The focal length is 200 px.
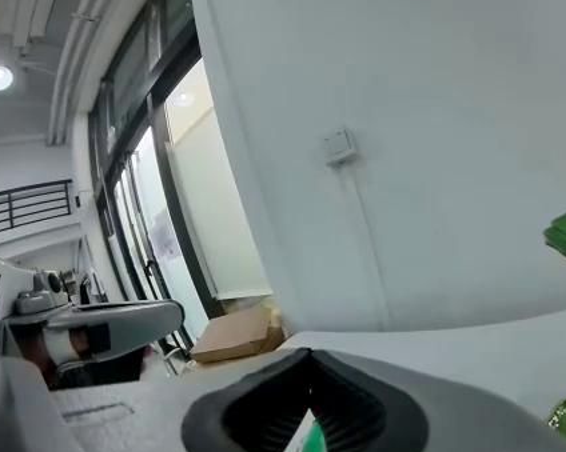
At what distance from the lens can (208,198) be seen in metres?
1.34

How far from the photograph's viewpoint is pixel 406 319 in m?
0.47

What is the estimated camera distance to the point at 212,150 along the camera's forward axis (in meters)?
1.26

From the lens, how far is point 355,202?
0.52 m

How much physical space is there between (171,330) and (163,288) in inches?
84.85

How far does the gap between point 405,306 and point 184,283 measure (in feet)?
5.62

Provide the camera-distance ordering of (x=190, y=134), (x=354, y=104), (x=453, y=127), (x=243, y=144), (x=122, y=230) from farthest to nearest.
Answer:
1. (x=122, y=230)
2. (x=190, y=134)
3. (x=243, y=144)
4. (x=354, y=104)
5. (x=453, y=127)

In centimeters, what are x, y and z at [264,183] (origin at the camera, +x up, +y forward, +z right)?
(14.1, 66.7, -6.0)

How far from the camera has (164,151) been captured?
152.5cm

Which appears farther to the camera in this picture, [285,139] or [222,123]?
[222,123]

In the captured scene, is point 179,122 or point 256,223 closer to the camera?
point 256,223

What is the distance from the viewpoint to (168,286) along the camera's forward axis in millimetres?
1873

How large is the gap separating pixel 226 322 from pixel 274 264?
307 millimetres

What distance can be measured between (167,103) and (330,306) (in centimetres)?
199.8

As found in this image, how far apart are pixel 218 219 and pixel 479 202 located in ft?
4.31

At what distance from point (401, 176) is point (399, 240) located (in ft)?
0.54

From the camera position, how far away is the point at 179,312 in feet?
0.51

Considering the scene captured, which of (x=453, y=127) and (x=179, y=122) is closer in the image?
(x=453, y=127)

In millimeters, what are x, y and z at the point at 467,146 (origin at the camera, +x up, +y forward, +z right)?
(204, 349, 421)

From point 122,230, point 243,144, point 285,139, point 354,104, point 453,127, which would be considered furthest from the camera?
point 122,230

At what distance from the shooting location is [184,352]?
197.8 centimetres

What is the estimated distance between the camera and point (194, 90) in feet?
4.36

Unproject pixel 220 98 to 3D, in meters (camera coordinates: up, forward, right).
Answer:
(0.480, 0.697, -0.237)
